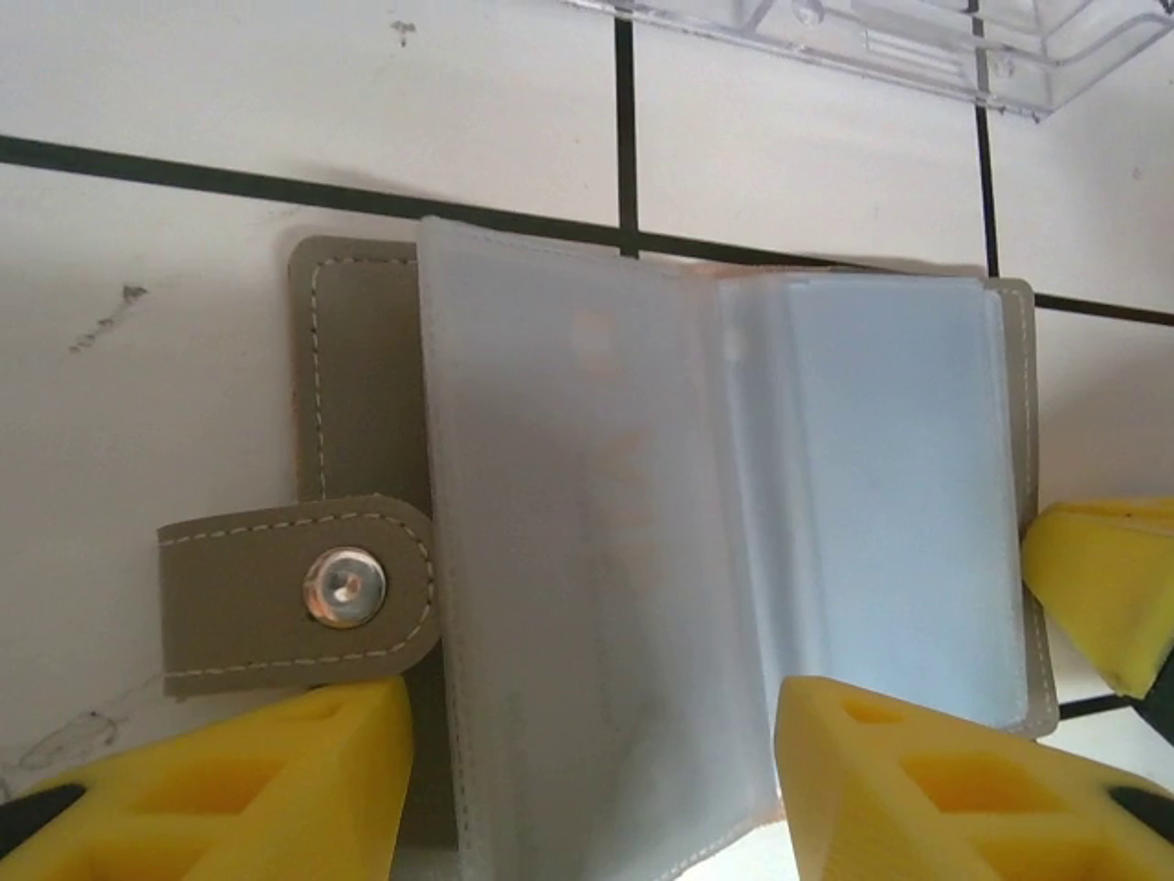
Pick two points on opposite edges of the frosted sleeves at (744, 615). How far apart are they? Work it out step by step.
Real size: about 10.0 cm
Edge pixels: (724, 269), (757, 824)
Size in the image = sqrt((757 - 724)^2 + (824 - 269)^2) = 556 px
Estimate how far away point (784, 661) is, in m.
0.129
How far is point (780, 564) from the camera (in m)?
0.131
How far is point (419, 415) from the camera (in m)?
0.113
